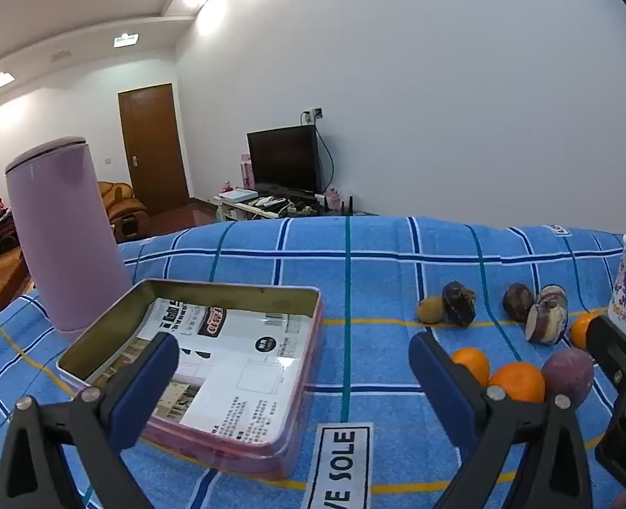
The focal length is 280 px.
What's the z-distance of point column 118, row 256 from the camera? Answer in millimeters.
296
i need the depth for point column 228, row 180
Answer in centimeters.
296.8
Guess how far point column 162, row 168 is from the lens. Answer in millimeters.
3699
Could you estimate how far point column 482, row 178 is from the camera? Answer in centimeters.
105.7
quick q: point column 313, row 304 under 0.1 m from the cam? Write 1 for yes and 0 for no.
0
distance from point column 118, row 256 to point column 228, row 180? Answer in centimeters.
288.7
